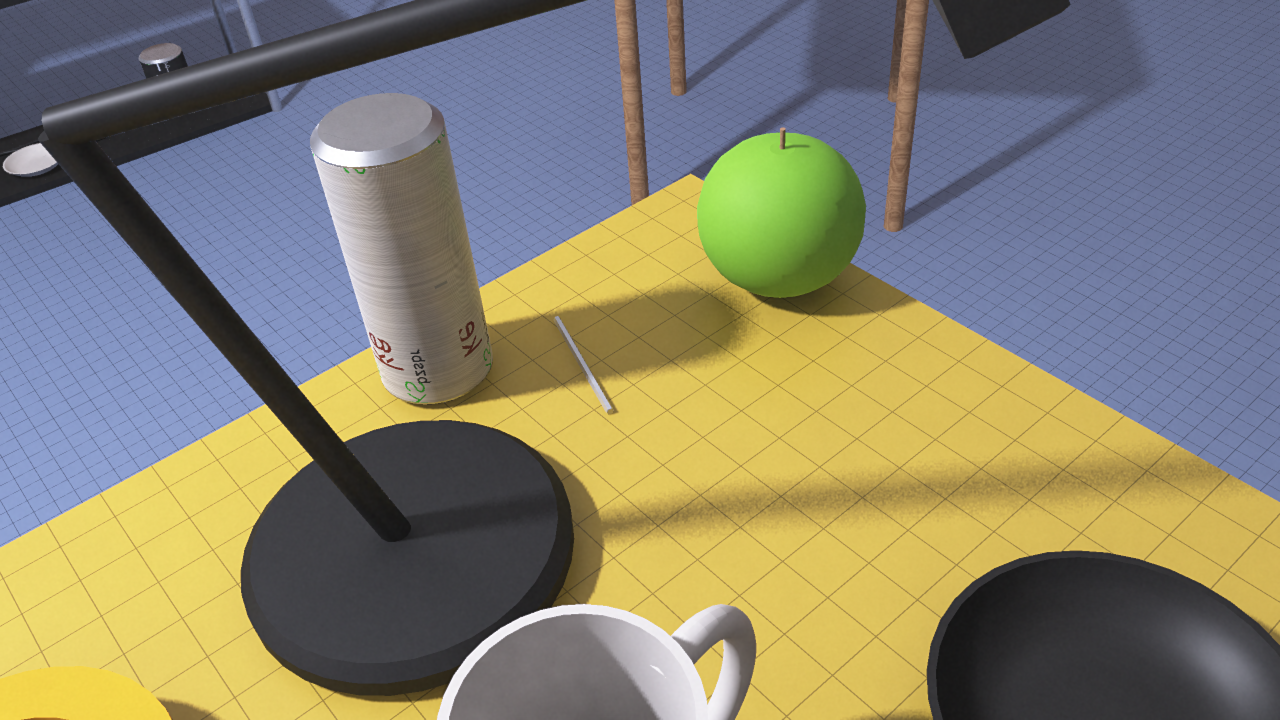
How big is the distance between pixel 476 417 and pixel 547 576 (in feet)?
0.363

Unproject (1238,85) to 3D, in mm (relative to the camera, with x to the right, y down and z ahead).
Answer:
(1013, -465, 1871)

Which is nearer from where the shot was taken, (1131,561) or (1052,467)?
(1131,561)

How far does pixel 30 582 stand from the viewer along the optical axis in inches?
17.54

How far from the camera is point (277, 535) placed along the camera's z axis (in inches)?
17.01

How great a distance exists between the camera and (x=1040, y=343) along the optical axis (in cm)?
142.9

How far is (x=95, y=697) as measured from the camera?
0.376 metres

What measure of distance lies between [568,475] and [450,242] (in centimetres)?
11.0

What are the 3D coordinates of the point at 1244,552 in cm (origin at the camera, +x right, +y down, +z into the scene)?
(22.9, 7.3, 41.9)

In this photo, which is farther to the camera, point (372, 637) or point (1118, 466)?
point (1118, 466)

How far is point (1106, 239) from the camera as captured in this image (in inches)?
62.25

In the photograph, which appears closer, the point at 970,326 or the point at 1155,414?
the point at 1155,414

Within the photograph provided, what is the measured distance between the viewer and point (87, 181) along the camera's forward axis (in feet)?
1.029

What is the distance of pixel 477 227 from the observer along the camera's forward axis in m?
1.705

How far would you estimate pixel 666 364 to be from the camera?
1.698 feet

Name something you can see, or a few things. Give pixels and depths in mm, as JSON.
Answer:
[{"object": "can", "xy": [405, 244], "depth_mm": 443}]

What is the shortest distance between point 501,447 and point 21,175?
173.8 cm

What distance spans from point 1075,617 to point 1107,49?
1.859 m
